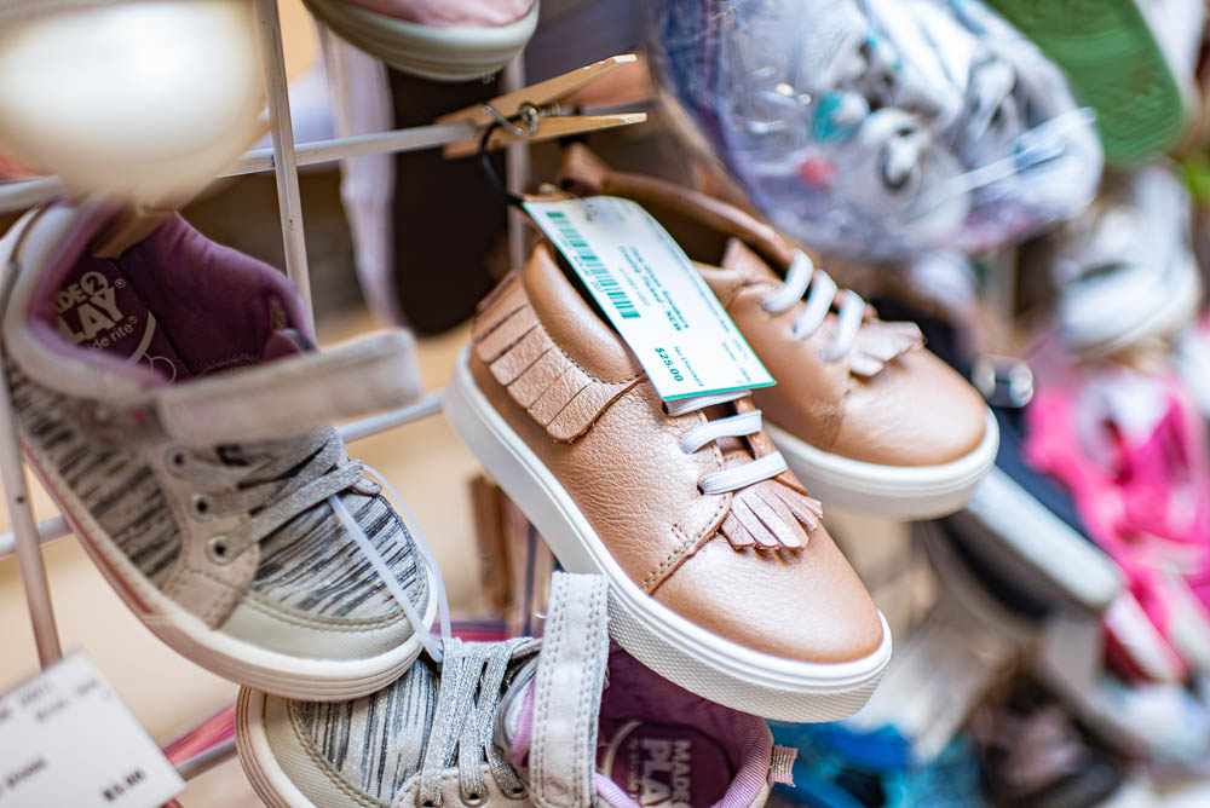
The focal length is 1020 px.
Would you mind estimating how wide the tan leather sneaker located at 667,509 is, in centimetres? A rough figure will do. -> 6 centimetres
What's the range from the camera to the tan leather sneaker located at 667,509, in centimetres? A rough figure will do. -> 27 centimetres
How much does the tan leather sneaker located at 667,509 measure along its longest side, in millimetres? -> 148 millimetres
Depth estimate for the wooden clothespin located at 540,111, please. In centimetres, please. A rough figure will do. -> 30 centimetres
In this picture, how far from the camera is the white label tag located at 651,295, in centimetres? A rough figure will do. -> 29 centimetres
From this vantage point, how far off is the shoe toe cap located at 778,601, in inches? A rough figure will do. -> 10 inches
